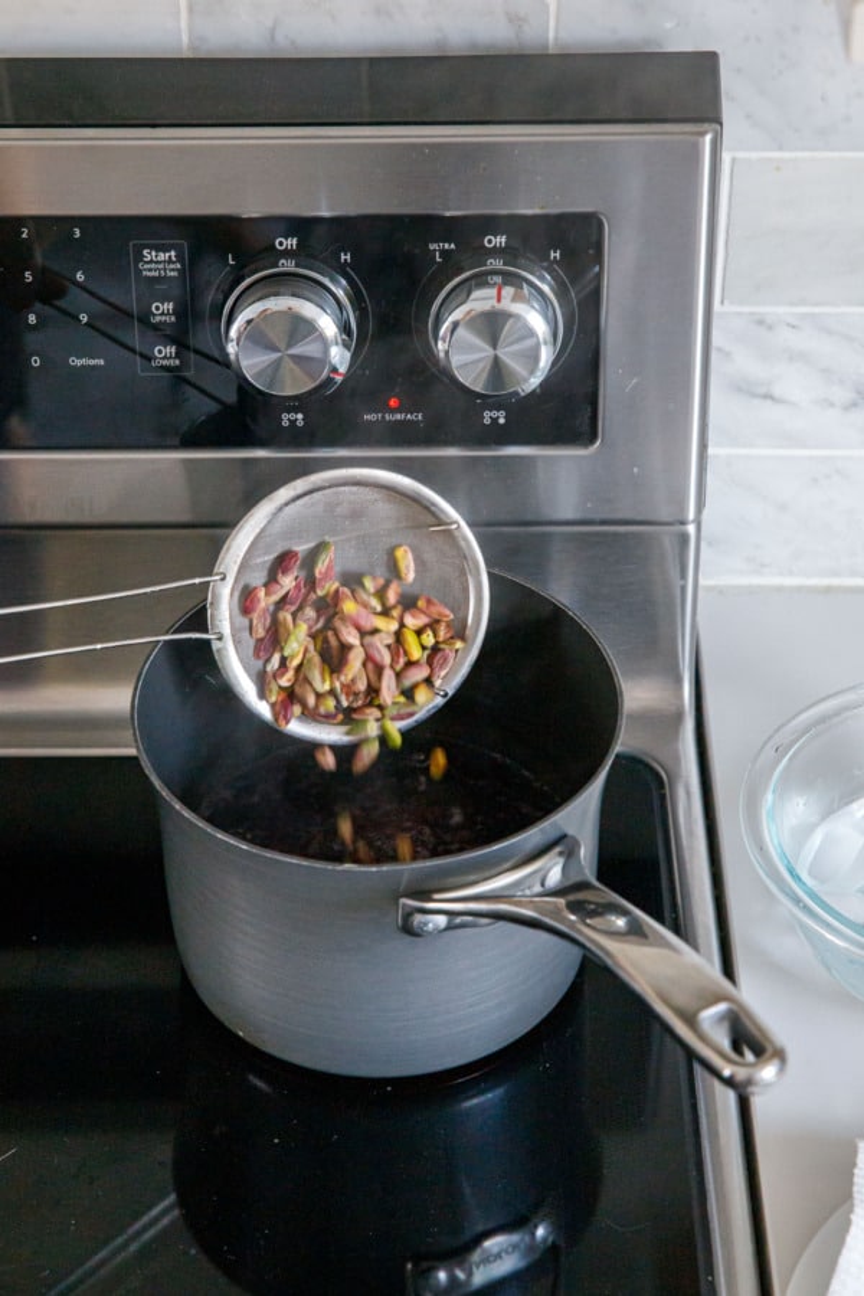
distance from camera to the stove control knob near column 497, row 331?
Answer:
37.2 in
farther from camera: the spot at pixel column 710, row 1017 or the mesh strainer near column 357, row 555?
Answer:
The mesh strainer near column 357, row 555
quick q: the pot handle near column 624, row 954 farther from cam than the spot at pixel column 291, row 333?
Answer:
No
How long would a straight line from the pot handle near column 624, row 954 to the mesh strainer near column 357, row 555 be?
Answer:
10.5 in
